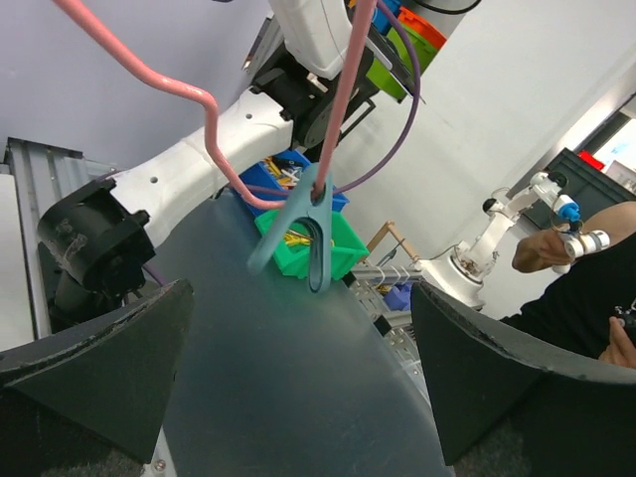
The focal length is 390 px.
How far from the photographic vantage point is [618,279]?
84.4cm

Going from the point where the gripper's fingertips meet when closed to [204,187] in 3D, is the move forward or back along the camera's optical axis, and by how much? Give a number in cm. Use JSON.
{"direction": "forward", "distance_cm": 22.9}

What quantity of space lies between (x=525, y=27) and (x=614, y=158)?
0.804 metres

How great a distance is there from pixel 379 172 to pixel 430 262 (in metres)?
1.675

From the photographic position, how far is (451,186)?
2206 millimetres

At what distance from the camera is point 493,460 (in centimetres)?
8.1

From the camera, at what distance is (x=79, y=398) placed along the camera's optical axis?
0.079 metres

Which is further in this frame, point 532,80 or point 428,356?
point 532,80

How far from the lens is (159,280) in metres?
0.498

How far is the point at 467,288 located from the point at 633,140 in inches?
67.01

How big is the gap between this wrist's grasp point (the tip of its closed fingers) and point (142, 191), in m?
0.255

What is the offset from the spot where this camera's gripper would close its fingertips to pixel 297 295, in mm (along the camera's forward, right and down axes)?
(500, -25, 70)

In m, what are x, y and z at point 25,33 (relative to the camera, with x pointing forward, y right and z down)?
(0.466, -0.350, -0.253)

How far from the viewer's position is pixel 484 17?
2.097m

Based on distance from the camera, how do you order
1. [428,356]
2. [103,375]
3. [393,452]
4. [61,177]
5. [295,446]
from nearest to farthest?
[103,375], [428,356], [295,446], [393,452], [61,177]

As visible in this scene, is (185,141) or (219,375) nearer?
(185,141)

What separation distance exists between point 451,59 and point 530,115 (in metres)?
0.585

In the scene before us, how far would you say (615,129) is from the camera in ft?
6.419

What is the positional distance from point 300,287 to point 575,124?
180.5 centimetres

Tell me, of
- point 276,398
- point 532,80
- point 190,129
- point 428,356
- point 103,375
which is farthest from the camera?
point 532,80

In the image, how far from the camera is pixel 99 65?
0.529 meters

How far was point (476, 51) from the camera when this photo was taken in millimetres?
2128

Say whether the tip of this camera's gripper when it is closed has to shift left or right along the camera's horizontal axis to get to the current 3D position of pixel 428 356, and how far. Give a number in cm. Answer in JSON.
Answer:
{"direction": "right", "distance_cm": 4.2}

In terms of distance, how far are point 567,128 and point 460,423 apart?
215.7 cm

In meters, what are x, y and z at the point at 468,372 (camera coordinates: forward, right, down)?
(0.095, 0.037, 0.031)

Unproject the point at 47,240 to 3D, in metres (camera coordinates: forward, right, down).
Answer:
(0.333, -0.231, -0.002)

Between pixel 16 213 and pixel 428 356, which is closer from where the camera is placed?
pixel 428 356
